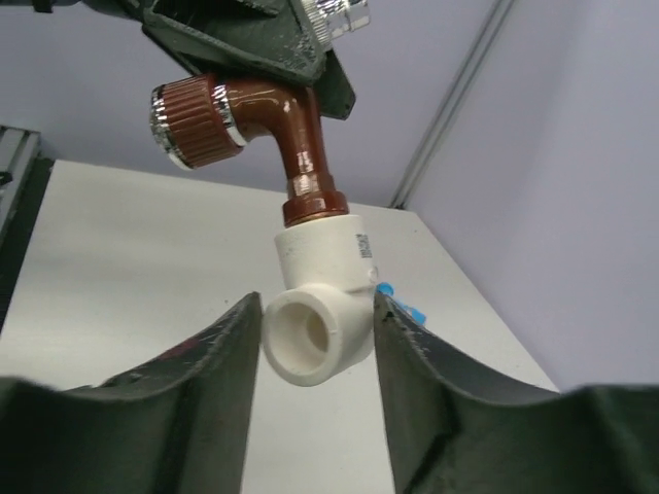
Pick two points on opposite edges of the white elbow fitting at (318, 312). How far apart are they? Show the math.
Real size ≈ 5.9 cm
Edge pixels: (313, 385), (326, 218)
Size in the image = sqrt((326 - 313)^2 + (385 - 218)^2) = 168 px
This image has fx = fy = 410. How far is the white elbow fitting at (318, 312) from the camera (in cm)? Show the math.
Depth = focal length * real size / size in the image = 410 * 5.9 / 168 = 14.4 cm
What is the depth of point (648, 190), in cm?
53.0
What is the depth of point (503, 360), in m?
0.616
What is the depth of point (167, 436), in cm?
5.9
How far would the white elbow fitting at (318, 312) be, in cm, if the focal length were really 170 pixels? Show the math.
Depth = focal length * real size / size in the image = 170 * 5.9 / 168 = 6.0 cm
